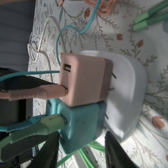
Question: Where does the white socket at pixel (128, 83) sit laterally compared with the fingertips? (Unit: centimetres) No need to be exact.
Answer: The arm's lateral step to align the jaws with the white socket at pixel (128, 83) is 4 cm to the right.

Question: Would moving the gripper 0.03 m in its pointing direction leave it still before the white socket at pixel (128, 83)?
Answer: no

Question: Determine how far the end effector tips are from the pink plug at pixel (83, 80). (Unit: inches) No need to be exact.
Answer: Straight-line range from the fingertips to the pink plug at pixel (83, 80): 2 in.

